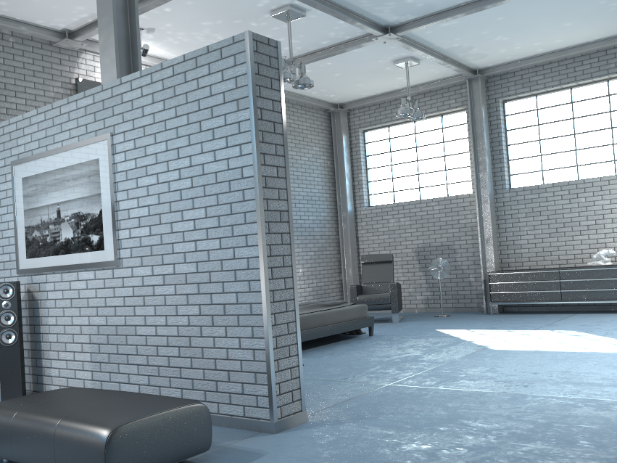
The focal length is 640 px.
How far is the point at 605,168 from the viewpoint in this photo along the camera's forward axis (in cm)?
972

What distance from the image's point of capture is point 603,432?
3.42 m

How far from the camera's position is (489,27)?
860 cm

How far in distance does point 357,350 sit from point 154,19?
14.8 feet

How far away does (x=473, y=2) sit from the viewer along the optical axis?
301 inches

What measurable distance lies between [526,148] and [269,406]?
26.1 ft

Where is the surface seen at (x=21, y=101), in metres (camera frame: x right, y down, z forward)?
(-3.34, -1.50, 7.62)

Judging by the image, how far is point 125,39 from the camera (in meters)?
5.13

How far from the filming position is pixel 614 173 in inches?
379

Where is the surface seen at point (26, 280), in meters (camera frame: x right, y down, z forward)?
(-2.47, 0.43, 5.72)

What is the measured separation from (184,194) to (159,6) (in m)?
3.73

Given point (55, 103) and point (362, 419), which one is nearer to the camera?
point (362, 419)

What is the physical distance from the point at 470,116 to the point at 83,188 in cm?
718

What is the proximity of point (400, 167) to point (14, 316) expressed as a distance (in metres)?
8.01

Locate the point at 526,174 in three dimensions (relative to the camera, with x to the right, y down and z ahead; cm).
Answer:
(358, -94, 1048)

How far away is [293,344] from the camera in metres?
4.13

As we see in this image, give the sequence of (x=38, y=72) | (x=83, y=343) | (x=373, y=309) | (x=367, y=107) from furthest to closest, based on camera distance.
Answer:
(x=367, y=107) > (x=373, y=309) > (x=38, y=72) > (x=83, y=343)

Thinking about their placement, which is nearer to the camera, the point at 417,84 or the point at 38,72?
the point at 38,72

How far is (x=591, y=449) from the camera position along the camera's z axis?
315 centimetres

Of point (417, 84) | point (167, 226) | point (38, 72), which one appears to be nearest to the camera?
point (167, 226)

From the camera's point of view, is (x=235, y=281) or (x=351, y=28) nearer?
(x=235, y=281)

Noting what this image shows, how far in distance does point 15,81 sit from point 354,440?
6112mm

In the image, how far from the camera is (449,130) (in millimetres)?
11342
